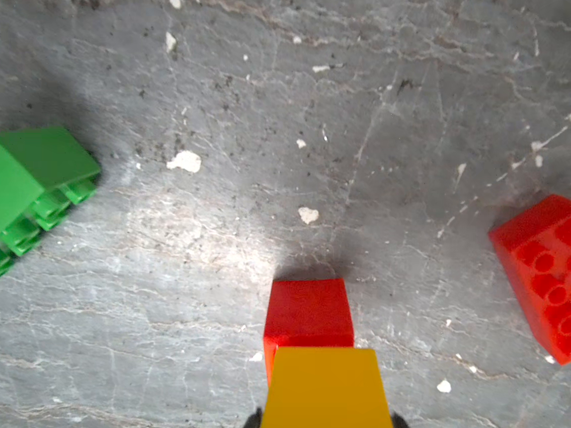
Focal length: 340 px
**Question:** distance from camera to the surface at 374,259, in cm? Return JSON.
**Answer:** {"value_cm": 14.5}

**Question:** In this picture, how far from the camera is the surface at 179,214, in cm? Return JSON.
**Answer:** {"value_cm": 14.5}

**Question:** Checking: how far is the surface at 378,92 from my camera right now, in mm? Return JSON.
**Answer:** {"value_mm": 126}

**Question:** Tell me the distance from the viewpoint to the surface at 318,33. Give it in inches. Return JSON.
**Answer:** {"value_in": 4.8}

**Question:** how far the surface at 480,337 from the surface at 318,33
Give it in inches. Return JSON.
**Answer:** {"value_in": 5.7}

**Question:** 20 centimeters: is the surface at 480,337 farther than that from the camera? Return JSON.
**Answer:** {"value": false}

